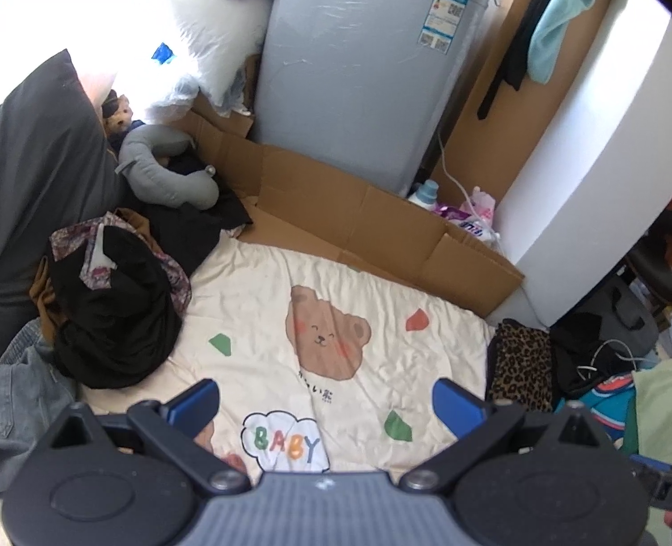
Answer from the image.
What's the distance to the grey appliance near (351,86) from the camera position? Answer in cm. 73.1
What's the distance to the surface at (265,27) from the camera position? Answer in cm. 68.3
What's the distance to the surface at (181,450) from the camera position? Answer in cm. 6.7
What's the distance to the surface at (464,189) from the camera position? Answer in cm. 104.8
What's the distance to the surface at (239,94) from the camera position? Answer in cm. 78.0
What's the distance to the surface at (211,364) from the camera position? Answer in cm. 62.7
